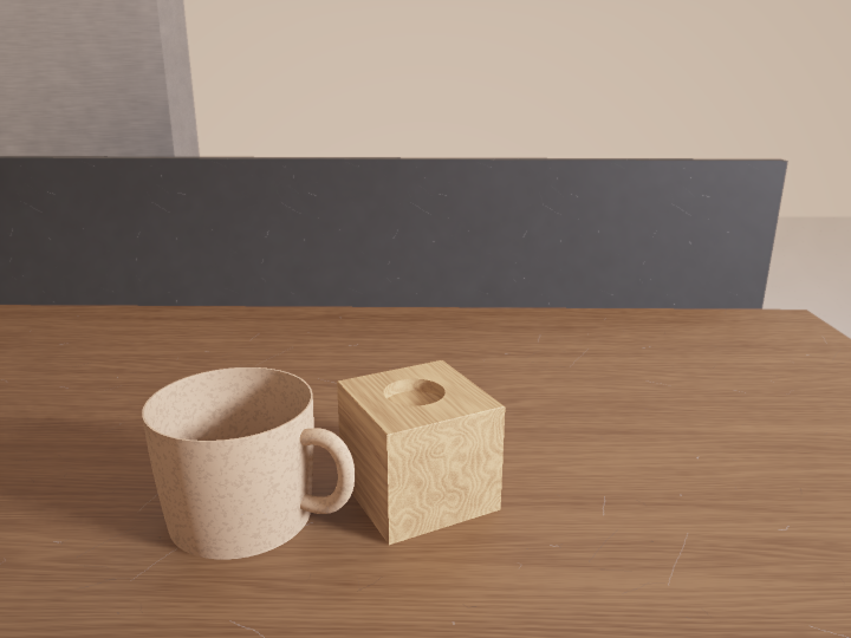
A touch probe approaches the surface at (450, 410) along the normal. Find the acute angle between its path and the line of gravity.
0 degrees

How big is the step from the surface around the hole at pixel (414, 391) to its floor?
1 centimetre

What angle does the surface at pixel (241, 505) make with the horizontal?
86 degrees

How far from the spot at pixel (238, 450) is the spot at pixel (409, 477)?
10 centimetres

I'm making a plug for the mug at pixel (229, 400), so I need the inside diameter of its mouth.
10 centimetres

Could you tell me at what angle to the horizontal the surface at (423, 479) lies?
90 degrees

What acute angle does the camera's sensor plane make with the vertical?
20 degrees

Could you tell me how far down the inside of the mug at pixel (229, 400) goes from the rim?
7 centimetres

